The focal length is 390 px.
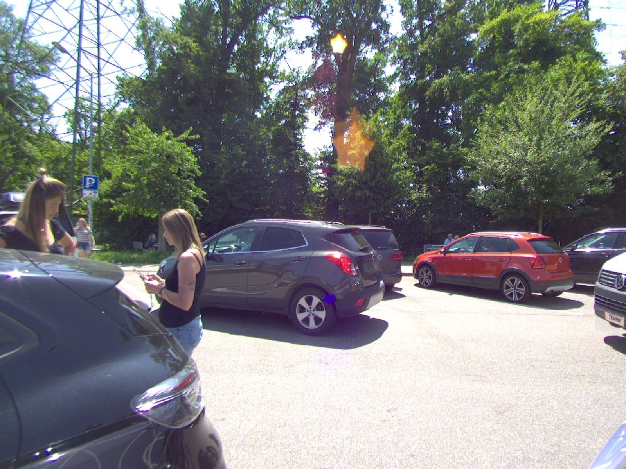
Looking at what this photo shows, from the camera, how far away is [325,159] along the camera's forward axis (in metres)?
28.3

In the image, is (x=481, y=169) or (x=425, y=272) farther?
(x=481, y=169)

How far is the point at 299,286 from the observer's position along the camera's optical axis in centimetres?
585

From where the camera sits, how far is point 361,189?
1774cm

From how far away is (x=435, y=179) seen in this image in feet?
90.1

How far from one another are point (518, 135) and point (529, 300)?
11.6m

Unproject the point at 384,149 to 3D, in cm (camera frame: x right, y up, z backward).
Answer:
(342, 388, -1833)

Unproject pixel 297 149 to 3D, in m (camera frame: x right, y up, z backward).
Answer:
(-1.04, 5.60, -26.72)

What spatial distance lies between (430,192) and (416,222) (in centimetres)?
253

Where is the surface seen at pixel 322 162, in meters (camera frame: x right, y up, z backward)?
(0.74, 5.06, -28.41)

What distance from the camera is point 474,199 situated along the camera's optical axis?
64.3 feet

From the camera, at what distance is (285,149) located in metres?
26.5

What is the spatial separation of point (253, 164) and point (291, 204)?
4.03 metres

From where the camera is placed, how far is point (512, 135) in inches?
697

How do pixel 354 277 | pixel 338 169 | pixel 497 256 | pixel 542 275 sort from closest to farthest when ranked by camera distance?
1. pixel 354 277
2. pixel 542 275
3. pixel 497 256
4. pixel 338 169

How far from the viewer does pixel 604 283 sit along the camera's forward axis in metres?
5.29

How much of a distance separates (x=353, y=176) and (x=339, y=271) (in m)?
13.8

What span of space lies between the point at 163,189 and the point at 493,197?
628 inches

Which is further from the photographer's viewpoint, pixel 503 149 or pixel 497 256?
pixel 503 149

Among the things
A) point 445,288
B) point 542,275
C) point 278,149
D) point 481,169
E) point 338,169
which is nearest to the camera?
point 542,275

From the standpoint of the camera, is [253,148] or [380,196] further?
[253,148]

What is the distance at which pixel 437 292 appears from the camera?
944 centimetres

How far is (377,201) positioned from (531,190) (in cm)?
690
